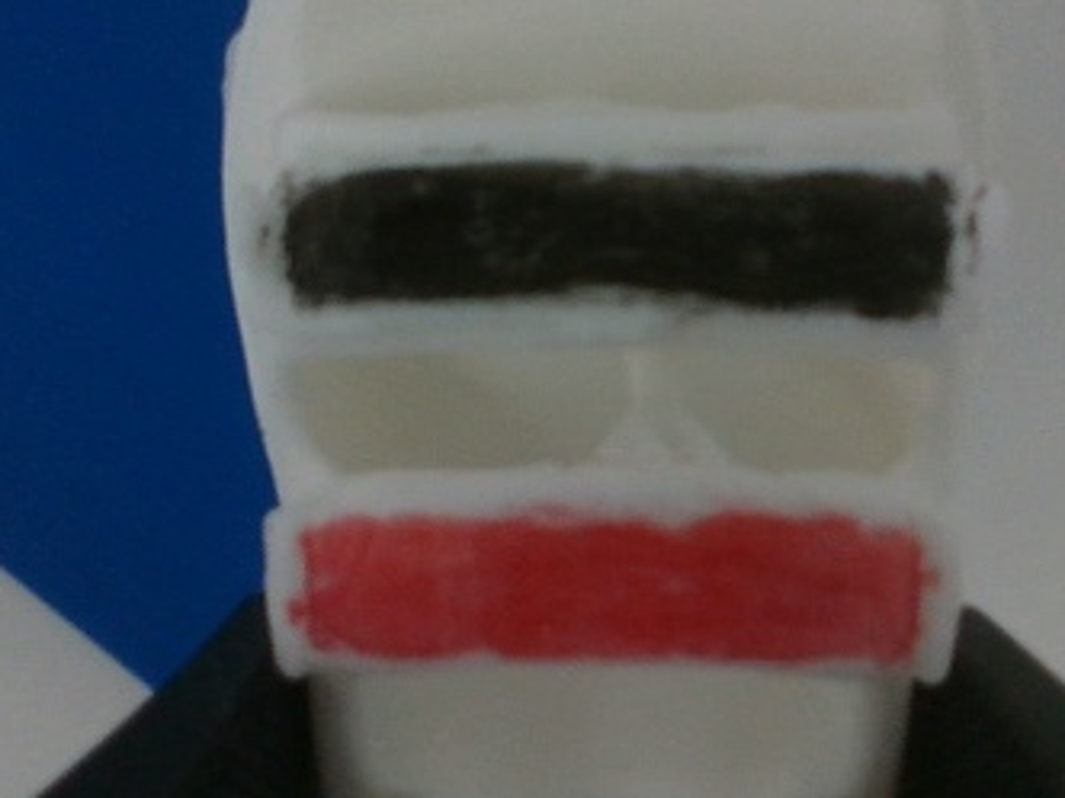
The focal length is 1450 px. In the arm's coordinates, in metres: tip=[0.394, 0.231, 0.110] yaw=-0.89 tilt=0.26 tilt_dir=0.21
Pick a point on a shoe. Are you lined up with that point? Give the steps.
Shoe: at (604, 386)
Going straight down, the gripper lands at: (594, 718)
Gap right in the image ≈ -0.003 m
Gap up in the image ≈ 0.031 m
Image right, in the arm's axes = (cos(yaw), sin(yaw)) = (cos(-0.89), sin(-0.89)) = (0.629, -0.777)
Image up, in the arm's axes = (-sin(yaw), cos(yaw)) = (0.777, 0.629)
Move = gap right · image right + gap up · image up = -0.003 · (0.629, -0.777) + 0.031 · (0.777, 0.629) = (0.022, 0.022) m
Goal = tip + move = (0.394, 0.231) + (0.022, 0.022) = (0.416, 0.253) m
Length of the move = √(0.022² + 0.022²) = 0.031 m
Lined up (within 0.02 m)? 0.031 ≥ 0.02, so no
